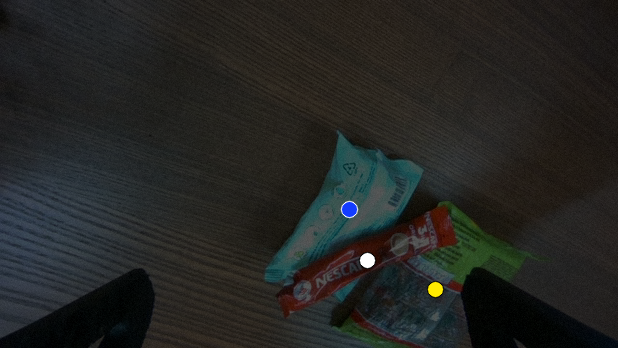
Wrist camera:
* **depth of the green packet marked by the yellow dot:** 28.3 cm
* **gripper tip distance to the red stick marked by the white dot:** 15.3 cm
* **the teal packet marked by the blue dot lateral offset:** 3.0 cm right
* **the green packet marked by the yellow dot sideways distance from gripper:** 11.6 cm right
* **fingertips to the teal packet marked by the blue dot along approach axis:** 12.4 cm
